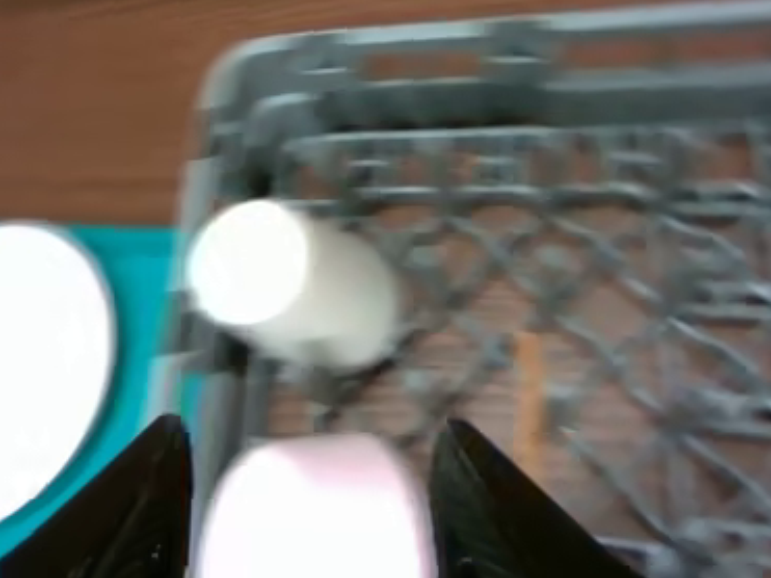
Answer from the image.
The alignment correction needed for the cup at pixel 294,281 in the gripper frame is 0.007 m to the left and 0.072 m down.
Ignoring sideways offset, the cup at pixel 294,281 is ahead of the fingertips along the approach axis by 0.167 m.
